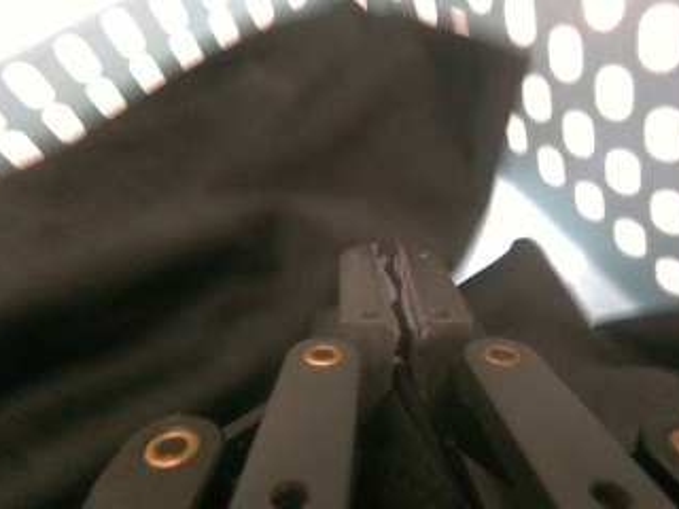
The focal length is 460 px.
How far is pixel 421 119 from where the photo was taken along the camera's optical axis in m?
0.154

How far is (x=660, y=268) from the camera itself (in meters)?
0.126

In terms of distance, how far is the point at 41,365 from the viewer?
0.104m

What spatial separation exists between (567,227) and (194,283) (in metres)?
0.117

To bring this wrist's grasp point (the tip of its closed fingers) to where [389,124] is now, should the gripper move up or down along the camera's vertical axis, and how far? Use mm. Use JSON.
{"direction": "up", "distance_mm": 51}

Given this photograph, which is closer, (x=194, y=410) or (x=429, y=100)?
(x=194, y=410)

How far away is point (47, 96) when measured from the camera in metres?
0.128

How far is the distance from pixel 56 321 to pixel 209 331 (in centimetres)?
3.4

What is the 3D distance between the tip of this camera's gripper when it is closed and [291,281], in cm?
2.4

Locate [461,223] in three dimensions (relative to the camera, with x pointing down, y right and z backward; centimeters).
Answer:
(-1.0, 4.1, -15.4)

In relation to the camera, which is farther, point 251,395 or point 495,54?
point 495,54

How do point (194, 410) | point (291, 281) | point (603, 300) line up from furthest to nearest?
point (603, 300) > point (291, 281) > point (194, 410)

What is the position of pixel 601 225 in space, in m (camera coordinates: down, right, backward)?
(-0.009, 0.079, -0.137)

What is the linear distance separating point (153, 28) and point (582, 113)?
0.123 m

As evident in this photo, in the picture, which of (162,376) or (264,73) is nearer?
(162,376)

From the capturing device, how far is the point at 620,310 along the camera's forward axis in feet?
0.473

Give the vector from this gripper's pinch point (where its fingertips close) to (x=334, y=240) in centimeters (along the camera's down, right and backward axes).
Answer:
(-1.1, -1.2, -1.5)

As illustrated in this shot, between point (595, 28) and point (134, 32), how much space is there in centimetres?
12.2

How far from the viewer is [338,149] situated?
14.5 centimetres

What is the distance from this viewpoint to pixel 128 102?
14.1 centimetres

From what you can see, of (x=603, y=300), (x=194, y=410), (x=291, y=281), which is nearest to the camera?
(x=194, y=410)

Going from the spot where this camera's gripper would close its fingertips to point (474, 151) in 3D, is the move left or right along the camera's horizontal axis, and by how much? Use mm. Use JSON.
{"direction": "right", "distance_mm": 35}

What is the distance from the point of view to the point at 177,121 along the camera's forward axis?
0.141 meters

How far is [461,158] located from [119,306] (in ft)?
0.371

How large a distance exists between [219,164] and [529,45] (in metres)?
0.089

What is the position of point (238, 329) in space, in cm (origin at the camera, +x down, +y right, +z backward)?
(1.8, -2.4, -11.2)

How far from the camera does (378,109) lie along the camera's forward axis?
15.1 centimetres
